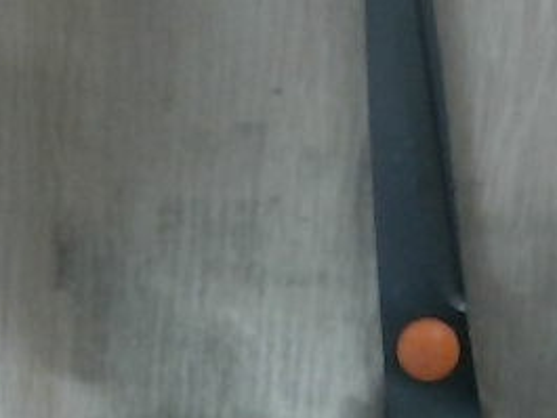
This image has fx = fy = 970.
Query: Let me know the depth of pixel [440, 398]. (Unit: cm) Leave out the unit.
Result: 15.5
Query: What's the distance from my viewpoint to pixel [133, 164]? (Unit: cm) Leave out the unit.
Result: 16.5
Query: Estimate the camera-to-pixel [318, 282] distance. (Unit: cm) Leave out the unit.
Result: 16.3
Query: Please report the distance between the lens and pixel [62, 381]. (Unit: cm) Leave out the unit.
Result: 17.0
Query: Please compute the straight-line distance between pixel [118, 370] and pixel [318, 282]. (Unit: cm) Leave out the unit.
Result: 3.8
